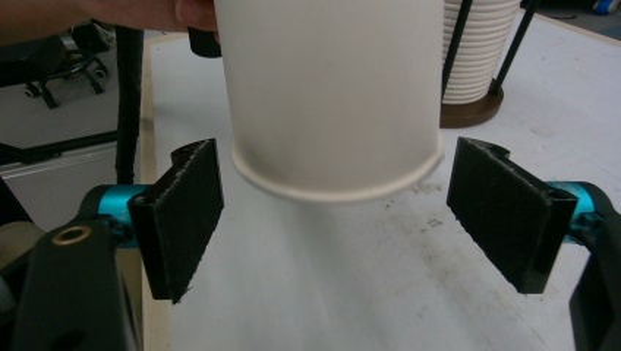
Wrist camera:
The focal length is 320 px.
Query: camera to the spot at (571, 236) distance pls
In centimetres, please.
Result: Depth: 7.6 cm.
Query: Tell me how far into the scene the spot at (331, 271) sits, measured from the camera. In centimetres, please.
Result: It's roughly 17.9 cm from the lens.
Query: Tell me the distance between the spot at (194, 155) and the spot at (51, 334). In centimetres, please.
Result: That's roughly 5.7 cm.
